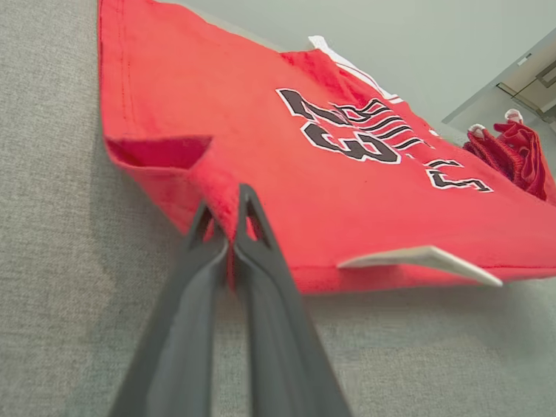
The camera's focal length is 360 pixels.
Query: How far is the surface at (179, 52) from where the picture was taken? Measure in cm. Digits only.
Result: 25.0
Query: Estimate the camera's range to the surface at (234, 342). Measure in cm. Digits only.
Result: 16.8
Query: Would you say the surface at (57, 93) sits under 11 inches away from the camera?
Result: yes
